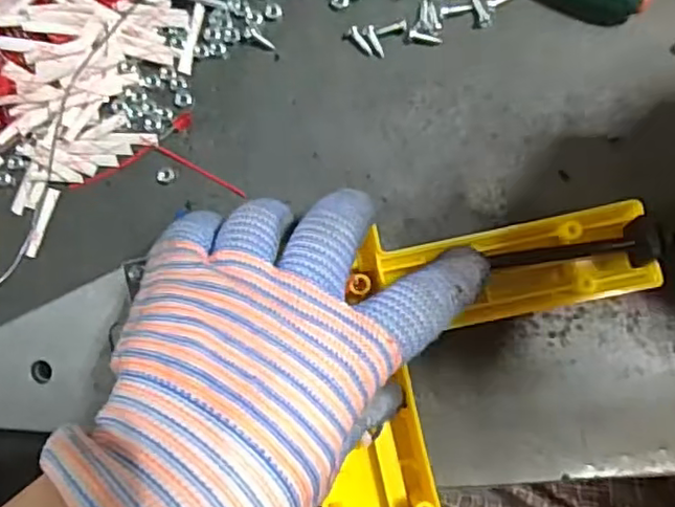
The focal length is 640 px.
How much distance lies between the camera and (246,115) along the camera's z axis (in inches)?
11.10

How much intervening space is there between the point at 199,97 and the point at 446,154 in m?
0.110

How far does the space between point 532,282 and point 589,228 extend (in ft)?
0.093

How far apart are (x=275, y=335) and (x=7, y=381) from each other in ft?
0.409

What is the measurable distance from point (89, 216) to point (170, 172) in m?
0.043

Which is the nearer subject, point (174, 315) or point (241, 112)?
point (174, 315)

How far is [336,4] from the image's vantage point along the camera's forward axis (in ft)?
0.936

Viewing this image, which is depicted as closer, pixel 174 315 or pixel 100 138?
pixel 174 315

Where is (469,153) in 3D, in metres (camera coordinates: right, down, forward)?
(0.053, -0.041, 0.279)

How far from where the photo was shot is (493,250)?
0.256 metres

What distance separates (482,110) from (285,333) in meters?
0.145

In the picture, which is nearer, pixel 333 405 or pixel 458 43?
pixel 333 405

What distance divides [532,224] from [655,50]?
0.090m

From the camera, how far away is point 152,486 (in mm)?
160

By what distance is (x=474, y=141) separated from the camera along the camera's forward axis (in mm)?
280

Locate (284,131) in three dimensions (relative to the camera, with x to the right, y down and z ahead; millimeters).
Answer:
(-24, -53, 280)

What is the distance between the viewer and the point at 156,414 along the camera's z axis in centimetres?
17.6

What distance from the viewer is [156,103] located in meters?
0.281

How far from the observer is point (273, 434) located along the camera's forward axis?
177mm

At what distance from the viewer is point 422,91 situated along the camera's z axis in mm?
283

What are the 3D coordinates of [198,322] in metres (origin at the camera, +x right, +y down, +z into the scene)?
(-0.042, 0.021, 0.188)
